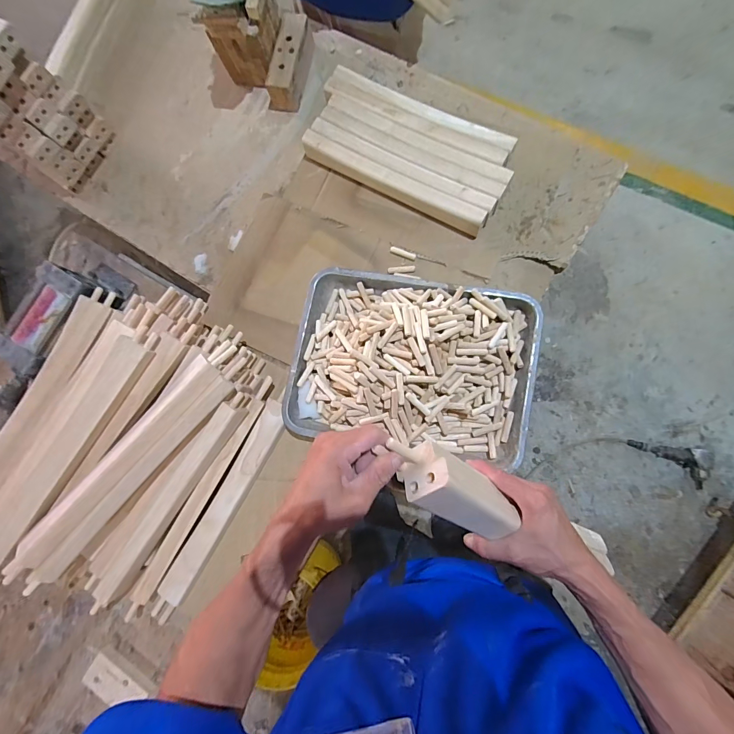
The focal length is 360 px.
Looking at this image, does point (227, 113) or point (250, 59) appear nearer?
point (250, 59)

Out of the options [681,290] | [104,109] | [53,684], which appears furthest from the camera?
[681,290]

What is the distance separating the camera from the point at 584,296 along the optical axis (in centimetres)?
136.6

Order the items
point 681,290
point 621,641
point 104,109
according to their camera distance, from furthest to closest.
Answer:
point 681,290
point 104,109
point 621,641

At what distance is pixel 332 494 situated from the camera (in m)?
0.319

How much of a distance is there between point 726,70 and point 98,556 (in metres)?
2.350

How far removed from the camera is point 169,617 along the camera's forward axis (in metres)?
0.608

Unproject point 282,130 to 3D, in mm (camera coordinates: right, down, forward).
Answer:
(-171, -477, 736)

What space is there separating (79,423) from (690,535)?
1709 millimetres

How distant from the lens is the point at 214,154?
0.751 metres

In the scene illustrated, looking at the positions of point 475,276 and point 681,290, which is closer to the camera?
point 475,276

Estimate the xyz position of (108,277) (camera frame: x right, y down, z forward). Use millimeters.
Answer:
(-523, -182, 738)

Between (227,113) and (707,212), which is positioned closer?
(227,113)

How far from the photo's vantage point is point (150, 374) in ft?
1.874

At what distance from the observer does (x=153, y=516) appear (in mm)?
574

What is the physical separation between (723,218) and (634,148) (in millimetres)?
408

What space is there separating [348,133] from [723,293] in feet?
4.668

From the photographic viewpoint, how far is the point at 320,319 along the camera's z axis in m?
0.650

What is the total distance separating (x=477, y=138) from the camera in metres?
0.636

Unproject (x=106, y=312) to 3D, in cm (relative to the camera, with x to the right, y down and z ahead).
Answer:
(-46.0, -9.7, 64.4)

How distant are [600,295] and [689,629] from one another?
3.448 ft

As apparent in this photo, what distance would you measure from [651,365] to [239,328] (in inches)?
54.42

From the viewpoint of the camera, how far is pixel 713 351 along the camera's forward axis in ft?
4.113
